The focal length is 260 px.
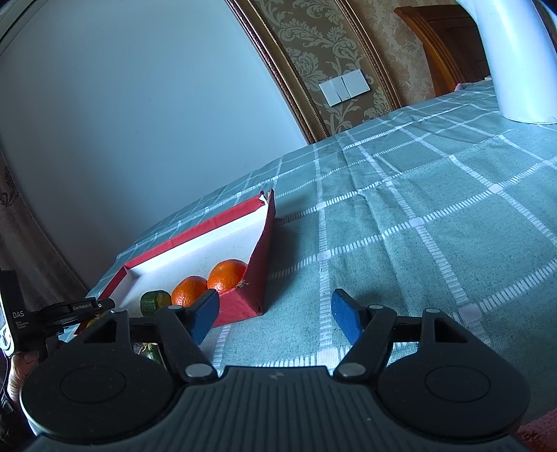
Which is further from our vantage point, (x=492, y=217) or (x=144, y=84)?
(x=144, y=84)

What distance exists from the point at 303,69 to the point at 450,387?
92.6cm

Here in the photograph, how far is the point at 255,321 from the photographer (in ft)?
0.672

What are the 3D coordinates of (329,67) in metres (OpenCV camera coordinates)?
(0.185, -0.572, 0.760)

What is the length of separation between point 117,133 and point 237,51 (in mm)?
552

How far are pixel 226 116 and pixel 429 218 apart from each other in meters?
0.832

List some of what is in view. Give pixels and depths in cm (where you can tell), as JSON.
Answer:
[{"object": "oranges", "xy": [226, 274], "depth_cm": 22.6}, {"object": "white kettle", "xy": [515, 59]}, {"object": "box", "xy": [264, 243], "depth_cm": 26.3}, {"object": "green fruit", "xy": [155, 302]}]

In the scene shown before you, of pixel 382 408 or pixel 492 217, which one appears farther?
pixel 492 217

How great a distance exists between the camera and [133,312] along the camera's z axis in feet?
1.029

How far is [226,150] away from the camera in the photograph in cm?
90.5

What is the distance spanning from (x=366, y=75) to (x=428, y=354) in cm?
98.3

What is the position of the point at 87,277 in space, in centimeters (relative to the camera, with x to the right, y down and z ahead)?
(-92.6, 22.1, 102.8)

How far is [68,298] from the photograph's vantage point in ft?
3.030

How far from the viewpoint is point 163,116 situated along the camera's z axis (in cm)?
83.0

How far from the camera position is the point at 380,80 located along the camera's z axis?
0.786 meters

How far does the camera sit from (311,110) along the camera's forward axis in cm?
80.8

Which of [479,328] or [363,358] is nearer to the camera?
[363,358]

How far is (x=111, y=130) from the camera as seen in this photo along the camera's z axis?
0.819 metres
